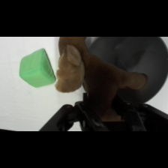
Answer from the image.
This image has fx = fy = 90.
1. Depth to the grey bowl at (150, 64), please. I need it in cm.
20.4 cm.
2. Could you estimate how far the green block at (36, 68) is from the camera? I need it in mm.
229 mm.
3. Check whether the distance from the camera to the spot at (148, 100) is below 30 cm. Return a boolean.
True
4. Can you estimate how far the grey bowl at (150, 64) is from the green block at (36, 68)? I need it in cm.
27.1 cm.
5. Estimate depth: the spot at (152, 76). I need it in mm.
200 mm.
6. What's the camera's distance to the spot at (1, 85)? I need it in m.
0.321 m.
